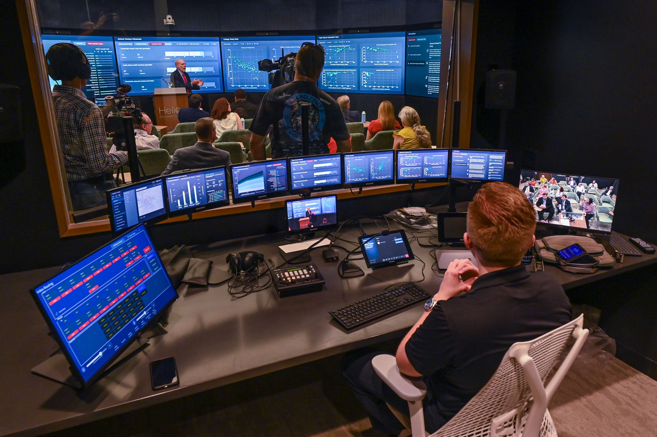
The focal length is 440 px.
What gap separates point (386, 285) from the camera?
2305 millimetres

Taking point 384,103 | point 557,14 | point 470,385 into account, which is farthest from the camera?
point 384,103

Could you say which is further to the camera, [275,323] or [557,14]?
[557,14]

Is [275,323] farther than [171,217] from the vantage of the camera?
No

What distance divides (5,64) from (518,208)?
8.42 ft

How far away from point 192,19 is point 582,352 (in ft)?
22.3

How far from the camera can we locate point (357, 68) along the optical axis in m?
6.85

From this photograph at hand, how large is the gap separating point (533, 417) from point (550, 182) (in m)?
1.79

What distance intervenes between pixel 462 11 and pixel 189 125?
3.31m

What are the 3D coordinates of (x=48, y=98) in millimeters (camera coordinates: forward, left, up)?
(2465, 1569, 671)

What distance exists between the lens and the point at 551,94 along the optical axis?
3.28 meters

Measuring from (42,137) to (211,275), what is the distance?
120 centimetres

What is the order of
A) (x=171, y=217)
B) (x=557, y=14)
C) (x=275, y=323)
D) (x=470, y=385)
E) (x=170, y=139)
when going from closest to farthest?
1. (x=470, y=385)
2. (x=275, y=323)
3. (x=171, y=217)
4. (x=557, y=14)
5. (x=170, y=139)

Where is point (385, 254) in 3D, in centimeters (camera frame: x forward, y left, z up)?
(250, -32, -21)

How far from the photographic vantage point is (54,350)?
1.77 m

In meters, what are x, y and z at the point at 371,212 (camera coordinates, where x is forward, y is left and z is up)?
(3.35, -0.33, 0.05)

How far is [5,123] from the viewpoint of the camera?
219 centimetres

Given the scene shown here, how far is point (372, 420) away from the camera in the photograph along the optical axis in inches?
75.7

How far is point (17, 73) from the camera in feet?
7.59

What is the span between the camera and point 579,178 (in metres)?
2.70

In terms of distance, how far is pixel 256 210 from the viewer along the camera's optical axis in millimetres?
2947

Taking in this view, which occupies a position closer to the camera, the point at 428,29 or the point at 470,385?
the point at 470,385

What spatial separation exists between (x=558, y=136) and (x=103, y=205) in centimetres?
321
